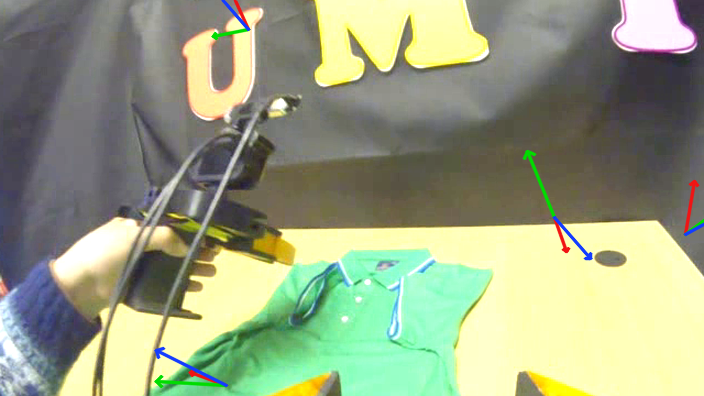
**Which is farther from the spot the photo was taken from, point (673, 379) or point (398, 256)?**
point (398, 256)

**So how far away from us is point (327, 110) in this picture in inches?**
27.9

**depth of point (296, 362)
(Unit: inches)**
15.3

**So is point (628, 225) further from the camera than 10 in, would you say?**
Yes.

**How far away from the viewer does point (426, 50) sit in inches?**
22.5

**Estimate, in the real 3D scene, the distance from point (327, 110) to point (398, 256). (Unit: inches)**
14.3

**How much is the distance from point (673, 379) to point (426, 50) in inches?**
26.1

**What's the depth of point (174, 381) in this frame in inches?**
14.4

